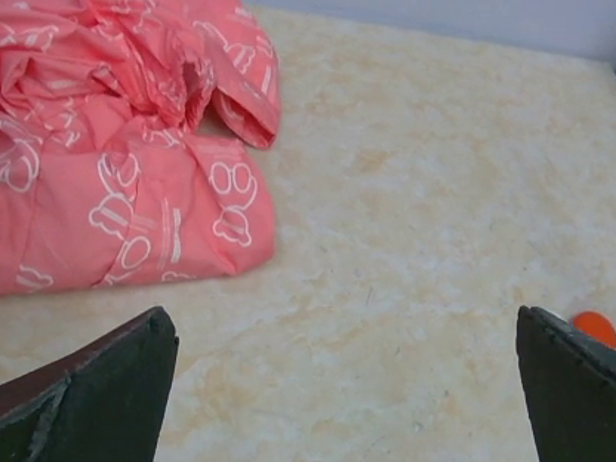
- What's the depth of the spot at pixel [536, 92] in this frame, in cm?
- 82.2cm
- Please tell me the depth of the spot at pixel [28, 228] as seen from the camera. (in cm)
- 38.6cm
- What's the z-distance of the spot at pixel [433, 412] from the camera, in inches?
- 18.3in
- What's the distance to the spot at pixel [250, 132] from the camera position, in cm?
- 56.7cm
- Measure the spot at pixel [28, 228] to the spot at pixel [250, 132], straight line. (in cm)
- 24.0cm
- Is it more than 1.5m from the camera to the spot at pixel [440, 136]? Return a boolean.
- False
